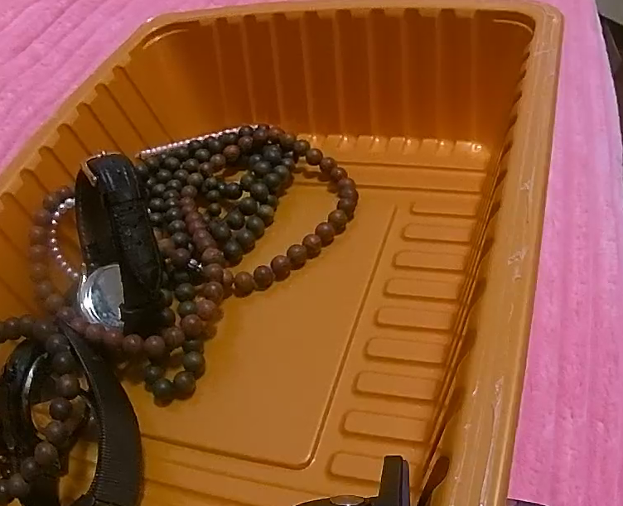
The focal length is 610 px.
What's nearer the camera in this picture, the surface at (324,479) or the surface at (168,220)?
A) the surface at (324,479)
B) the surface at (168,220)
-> A
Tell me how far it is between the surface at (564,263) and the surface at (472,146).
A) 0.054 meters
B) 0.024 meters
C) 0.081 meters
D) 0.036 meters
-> C
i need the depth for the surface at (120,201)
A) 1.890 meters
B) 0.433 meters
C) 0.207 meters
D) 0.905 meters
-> C
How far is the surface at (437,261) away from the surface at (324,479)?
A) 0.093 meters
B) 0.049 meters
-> A
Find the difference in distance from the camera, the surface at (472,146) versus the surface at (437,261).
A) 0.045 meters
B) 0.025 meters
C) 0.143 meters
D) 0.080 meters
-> A
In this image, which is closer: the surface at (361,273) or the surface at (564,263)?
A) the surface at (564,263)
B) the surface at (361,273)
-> B
